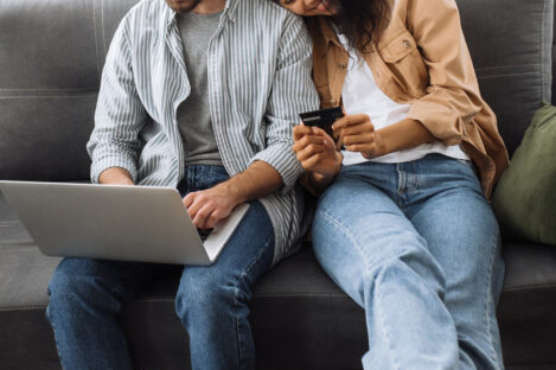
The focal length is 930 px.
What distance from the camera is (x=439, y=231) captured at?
5.30 ft

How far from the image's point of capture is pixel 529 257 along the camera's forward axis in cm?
169

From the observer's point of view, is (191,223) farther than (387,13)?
No

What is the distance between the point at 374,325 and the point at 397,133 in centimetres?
47

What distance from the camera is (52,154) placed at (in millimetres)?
2166

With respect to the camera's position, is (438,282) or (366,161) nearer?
(438,282)

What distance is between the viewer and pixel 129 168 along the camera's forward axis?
188 cm

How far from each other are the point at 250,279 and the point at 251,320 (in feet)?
0.26

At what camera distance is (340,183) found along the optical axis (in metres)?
1.77

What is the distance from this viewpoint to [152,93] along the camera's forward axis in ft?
6.17

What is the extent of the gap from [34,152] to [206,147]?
510mm

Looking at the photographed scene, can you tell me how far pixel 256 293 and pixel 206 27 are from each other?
559mm

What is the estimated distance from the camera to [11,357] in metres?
1.74

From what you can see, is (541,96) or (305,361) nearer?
(305,361)

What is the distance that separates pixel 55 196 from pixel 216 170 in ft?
1.35

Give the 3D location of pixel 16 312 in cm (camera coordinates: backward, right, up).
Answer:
(-172, -48, -23)

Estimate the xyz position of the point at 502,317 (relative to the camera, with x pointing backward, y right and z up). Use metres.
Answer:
(-1.63, 0.39, -0.23)

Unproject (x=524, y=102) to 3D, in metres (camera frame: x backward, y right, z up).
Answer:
(-2.02, 0.54, 0.18)

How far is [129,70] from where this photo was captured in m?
1.91

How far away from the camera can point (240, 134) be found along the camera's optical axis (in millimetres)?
1841

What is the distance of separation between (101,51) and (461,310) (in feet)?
3.48
